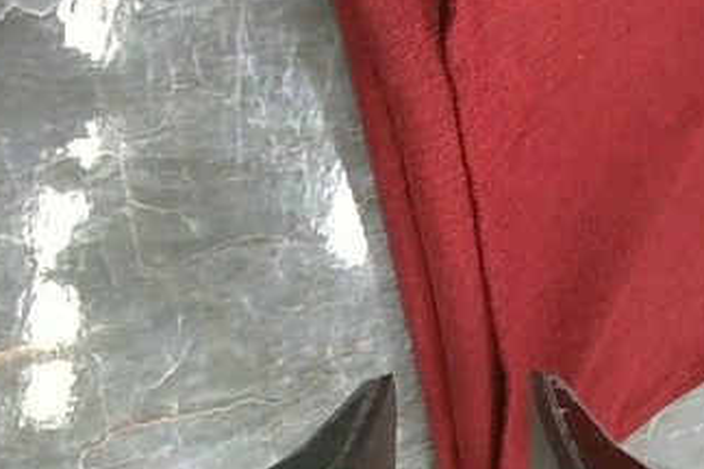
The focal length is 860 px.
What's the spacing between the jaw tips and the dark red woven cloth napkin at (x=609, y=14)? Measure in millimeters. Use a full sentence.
The straight-line distance between the gripper tips and the dark red woven cloth napkin at (x=609, y=14) is 157 millimeters.
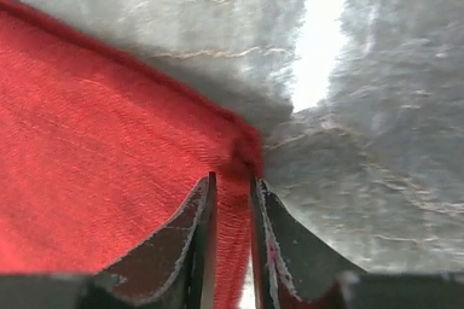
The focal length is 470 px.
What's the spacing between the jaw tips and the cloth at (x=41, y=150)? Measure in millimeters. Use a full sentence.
The straight-line distance between the gripper tips and the cloth at (x=41, y=150) is 103 millimeters.
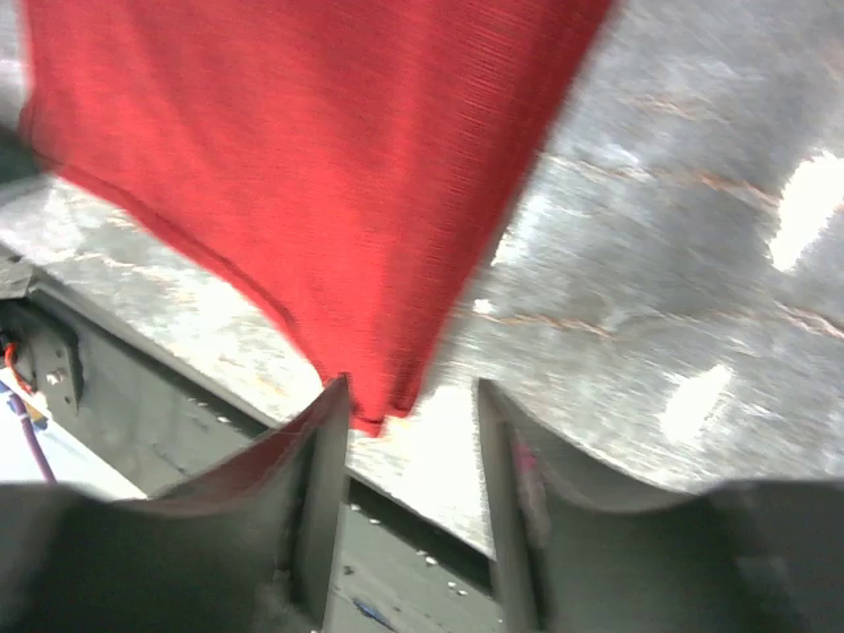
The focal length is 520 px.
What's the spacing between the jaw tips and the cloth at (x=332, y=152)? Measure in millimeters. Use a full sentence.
The straight-line distance between the gripper tips and the cloth at (x=332, y=152) is 90 millimeters.
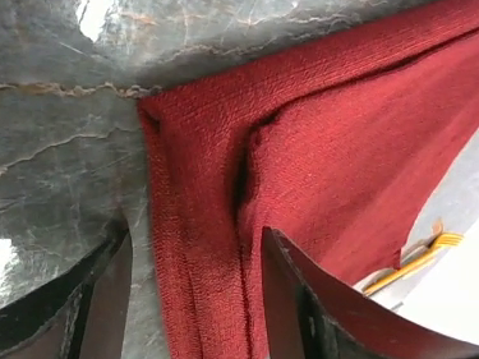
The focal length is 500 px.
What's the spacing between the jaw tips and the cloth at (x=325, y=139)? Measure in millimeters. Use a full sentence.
The straight-line distance between the gripper tips and the cloth at (x=325, y=139) is 59 millimeters.
